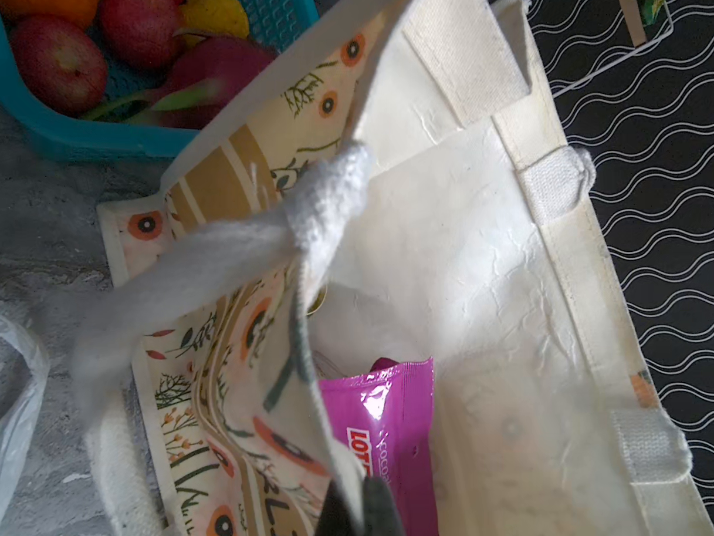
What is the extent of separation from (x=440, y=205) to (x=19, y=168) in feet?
0.922

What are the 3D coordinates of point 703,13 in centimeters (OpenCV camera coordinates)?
(42.8, -29.1, 48.0)

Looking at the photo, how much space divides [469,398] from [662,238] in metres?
0.451

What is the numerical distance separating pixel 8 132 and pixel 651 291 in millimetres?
729

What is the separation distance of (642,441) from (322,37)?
0.247 meters

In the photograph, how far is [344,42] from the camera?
5.12 inches

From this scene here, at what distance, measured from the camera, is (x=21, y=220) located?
0.265m

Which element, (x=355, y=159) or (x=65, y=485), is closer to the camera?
(x=355, y=159)

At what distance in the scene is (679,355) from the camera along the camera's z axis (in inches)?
21.64

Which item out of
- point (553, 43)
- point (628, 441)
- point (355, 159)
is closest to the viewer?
point (355, 159)

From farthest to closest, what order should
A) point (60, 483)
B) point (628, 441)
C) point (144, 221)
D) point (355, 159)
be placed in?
point (144, 221) → point (60, 483) → point (628, 441) → point (355, 159)

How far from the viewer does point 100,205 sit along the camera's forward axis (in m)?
0.295

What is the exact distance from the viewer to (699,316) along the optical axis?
52.8 centimetres

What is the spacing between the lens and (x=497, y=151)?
0.218 metres

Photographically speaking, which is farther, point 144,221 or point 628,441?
point 144,221

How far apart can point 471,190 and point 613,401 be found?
0.146 meters

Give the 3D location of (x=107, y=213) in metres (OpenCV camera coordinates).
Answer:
(-0.183, -0.037, 0.293)

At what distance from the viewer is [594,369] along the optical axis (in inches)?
9.66

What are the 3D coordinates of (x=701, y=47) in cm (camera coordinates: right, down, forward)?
(43.0, -25.5, 48.5)

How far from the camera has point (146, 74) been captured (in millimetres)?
339

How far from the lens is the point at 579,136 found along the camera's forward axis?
582 mm

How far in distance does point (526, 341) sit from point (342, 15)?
225 millimetres

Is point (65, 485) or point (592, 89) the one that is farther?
point (592, 89)
